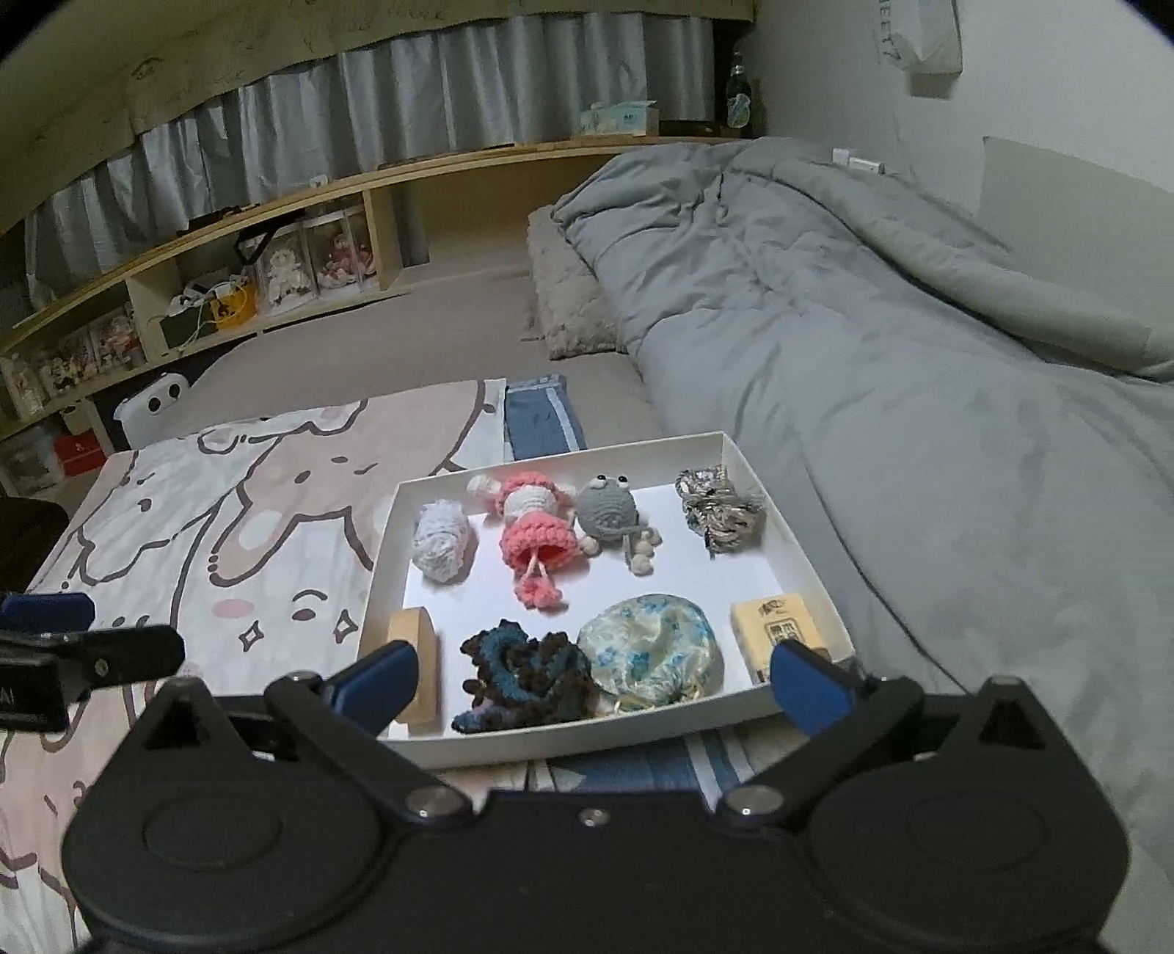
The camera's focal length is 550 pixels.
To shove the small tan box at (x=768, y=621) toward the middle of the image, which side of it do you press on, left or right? right
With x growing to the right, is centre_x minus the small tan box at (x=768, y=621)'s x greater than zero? no
